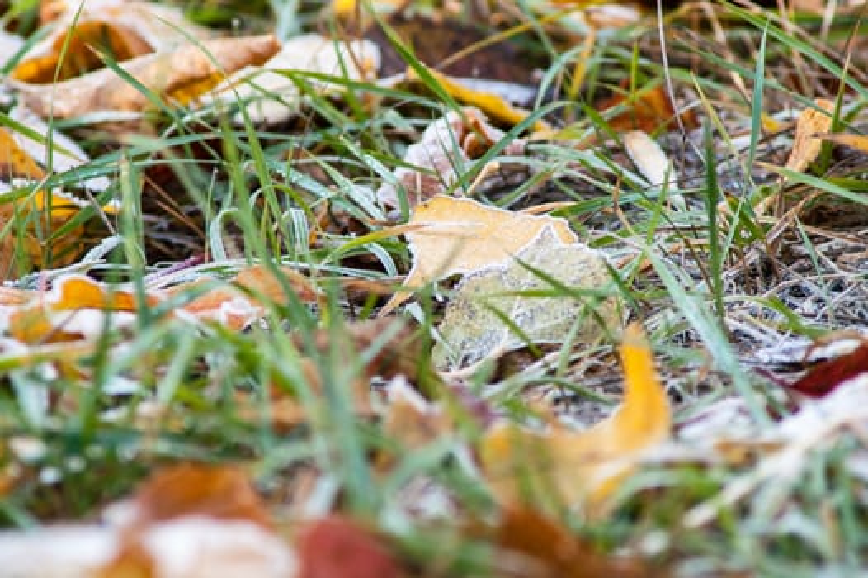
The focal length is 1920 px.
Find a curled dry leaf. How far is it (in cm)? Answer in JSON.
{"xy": [154, 78], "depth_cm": 66.8}
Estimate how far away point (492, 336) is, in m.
0.498
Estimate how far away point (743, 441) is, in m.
0.385
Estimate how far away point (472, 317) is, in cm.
50.4
